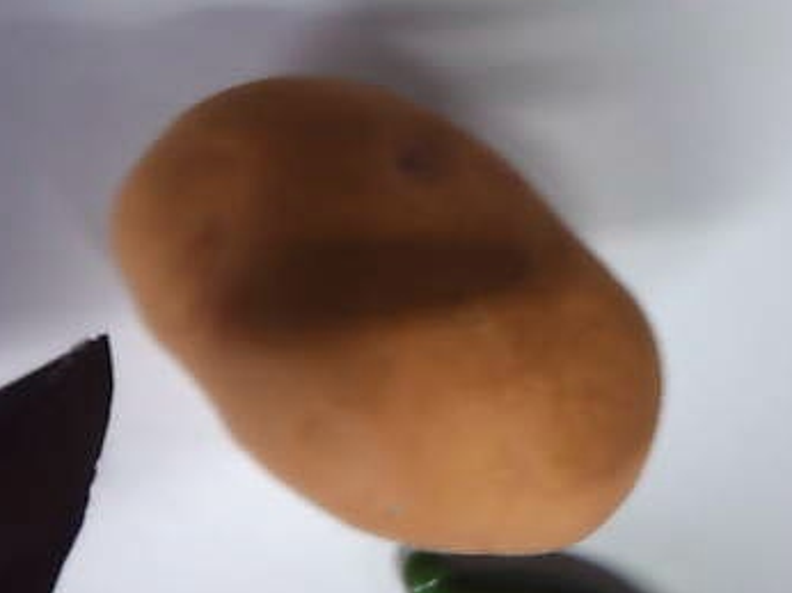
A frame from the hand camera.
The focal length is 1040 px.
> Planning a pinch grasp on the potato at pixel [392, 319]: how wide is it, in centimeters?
Approximately 5.7 cm
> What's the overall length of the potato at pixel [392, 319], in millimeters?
Approximately 88 mm
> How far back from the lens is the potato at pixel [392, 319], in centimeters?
Approximately 14.3 cm
